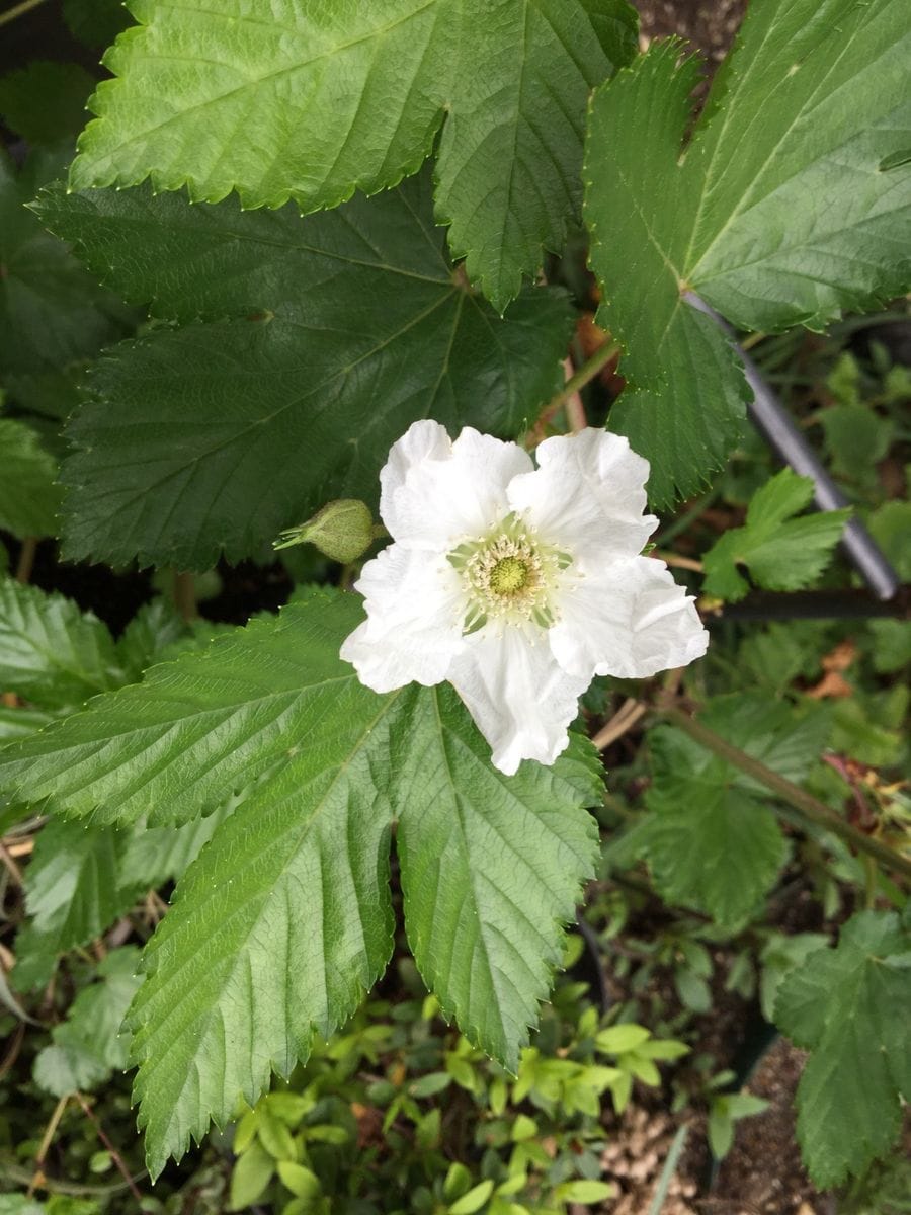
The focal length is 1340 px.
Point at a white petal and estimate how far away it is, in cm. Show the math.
Pixel: (627, 622)
Endpoints: (549, 631), (697, 615)
Apparent span = sqrt((697 - 549)^2 + (631 - 615)^2) = 149 px
True span: about 2.6 cm
Depth = focal length * true span / apparent span = 1340 * 2.6 / 149 = 23.4 cm
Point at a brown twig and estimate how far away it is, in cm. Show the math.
Pixel: (109, 1147)
Endpoints: (77, 1092), (141, 1201)
Apparent span = sqrt((141 - 77)^2 + (1201 - 1092)^2) = 126 px
True span: about 3.5 cm
Depth = focal length * true span / apparent span = 1340 * 3.5 / 126 = 37.2 cm
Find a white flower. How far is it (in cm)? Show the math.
Pixel: (516, 582)
Endpoints: (382, 516), (698, 655)
Apparent span = sqrt((698 - 382)^2 + (655 - 516)^2) = 345 px
True span: about 6.1 cm
Depth = focal length * true span / apparent span = 1340 * 6.1 / 345 = 23.7 cm
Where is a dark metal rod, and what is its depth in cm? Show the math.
Pixel: (809, 467)
Endpoints: (690, 292), (892, 595)
Apparent span = sqrt((892 - 690)^2 + (595 - 292)^2) = 364 px
True span: about 9.0 cm
Depth = focal length * true span / apparent span = 1340 * 9.0 / 364 = 33.1 cm
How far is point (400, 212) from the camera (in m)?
0.270
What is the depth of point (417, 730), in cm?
25.8
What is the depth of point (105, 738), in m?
0.235
